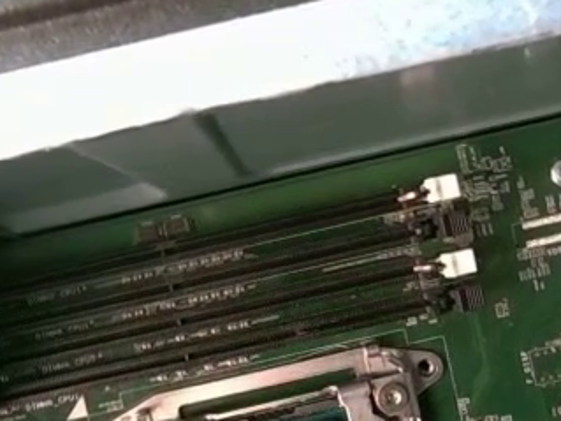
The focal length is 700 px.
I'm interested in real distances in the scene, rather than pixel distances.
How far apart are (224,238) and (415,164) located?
0.060 m

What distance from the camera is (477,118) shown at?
184mm

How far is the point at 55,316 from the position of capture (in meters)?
0.205

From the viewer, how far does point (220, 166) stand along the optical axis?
15.9cm

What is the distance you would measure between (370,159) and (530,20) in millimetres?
140

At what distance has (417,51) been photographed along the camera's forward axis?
0.185ft

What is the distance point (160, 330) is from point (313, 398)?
0.160 feet

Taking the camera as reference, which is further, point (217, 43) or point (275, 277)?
point (275, 277)

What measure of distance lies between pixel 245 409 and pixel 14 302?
7.5cm

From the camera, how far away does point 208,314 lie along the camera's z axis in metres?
0.202

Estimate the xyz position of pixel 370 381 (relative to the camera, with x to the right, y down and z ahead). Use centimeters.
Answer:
(2.6, 4.9, 19.6)

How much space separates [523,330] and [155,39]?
0.172m

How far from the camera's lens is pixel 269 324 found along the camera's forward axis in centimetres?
20.1

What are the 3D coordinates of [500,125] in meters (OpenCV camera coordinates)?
(0.064, -0.024, 0.202)

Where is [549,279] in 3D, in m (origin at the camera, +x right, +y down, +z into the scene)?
(0.079, 0.020, 0.201)

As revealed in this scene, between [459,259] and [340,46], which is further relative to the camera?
[459,259]

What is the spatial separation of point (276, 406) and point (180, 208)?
0.064 meters

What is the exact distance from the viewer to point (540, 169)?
0.203 metres

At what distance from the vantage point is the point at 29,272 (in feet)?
0.675

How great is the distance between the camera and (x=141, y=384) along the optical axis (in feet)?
0.664
